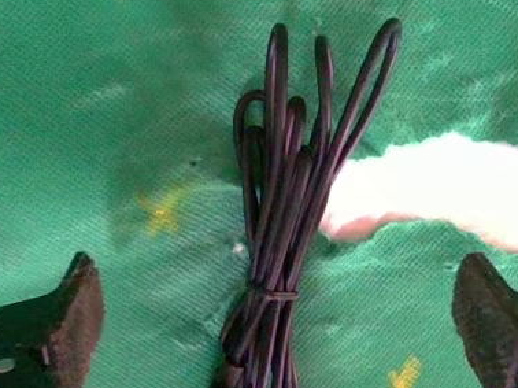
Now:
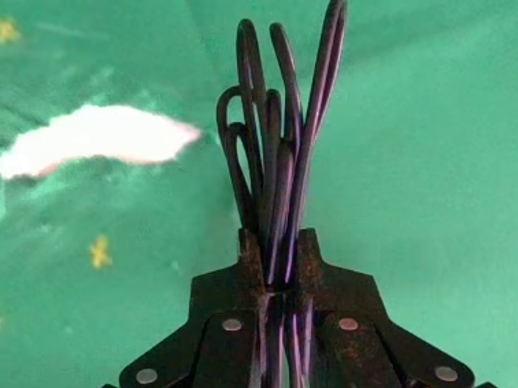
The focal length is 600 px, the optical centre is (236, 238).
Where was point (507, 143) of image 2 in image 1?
out of view
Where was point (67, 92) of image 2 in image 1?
[428, 101]
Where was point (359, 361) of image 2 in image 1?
on the gripper
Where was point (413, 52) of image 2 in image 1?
out of view
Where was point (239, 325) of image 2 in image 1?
on the gripper
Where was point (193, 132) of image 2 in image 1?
out of view
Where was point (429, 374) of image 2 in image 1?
on the gripper
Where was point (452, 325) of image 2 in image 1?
out of view
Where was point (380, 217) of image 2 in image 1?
out of view
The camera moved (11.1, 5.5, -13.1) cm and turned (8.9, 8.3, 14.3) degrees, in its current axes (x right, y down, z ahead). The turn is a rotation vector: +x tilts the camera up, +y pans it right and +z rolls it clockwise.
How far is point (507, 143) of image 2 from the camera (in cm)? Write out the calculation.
Match in image 1: out of view, so can't triangulate
Depth by eye: about 37.7 cm
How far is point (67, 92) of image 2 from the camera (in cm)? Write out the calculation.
Match in image 1: (428, 101)
Lens distortion: small
Without the rotation = (428, 101) rotated by (-8.9, -8.3, -14.3) degrees = (307, 168)
Disparity in x = 307 - 67 = 240 px
Pixels from centre = 307 - 236 = 71 px
Depth = (focal length * move right - pixels from centre * move ahead) / disparity = (600 * 11.1 - 71 * (-13.1)) / 240 = (6660 - (-930.1)) / 240 = 7590.1 / 240 = 31.6 cm
